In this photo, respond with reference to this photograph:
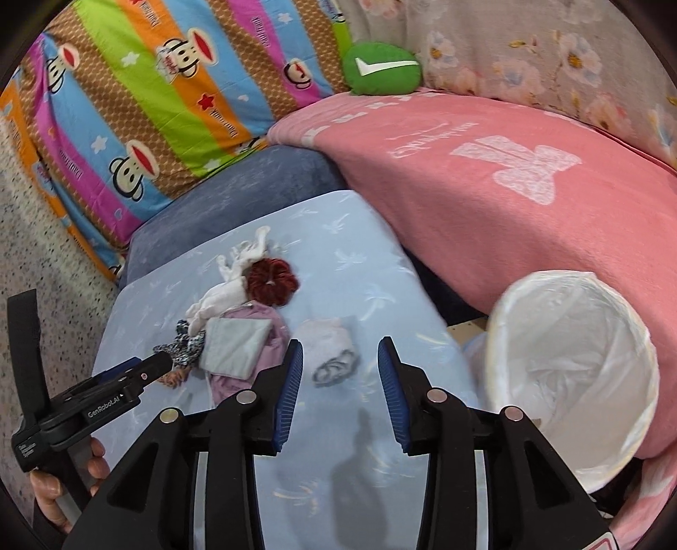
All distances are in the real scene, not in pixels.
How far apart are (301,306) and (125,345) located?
388 millimetres

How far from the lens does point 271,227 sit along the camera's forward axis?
47.0cm

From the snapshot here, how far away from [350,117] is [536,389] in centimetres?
85.9

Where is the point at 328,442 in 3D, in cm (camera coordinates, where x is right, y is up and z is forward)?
(-1.0, -14.3, 20.9)

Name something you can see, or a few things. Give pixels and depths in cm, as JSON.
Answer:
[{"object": "pink blanket", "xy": [486, 178], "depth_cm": 33.6}]

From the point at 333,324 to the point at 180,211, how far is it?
784 mm

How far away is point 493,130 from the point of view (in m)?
0.46

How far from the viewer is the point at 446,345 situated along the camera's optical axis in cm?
24.4

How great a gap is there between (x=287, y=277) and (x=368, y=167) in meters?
0.34

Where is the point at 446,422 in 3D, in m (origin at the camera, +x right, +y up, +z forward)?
(0.031, -0.041, 0.066)

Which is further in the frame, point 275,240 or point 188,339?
point 275,240

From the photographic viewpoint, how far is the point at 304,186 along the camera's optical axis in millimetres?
712

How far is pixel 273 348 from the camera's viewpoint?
0.27 metres

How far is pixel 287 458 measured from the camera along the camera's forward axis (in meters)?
0.20

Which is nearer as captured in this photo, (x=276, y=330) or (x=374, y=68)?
(x=276, y=330)

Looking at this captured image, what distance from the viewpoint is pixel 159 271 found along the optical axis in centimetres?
50.8

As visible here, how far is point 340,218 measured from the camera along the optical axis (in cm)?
43.0

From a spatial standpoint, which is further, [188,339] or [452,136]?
[452,136]
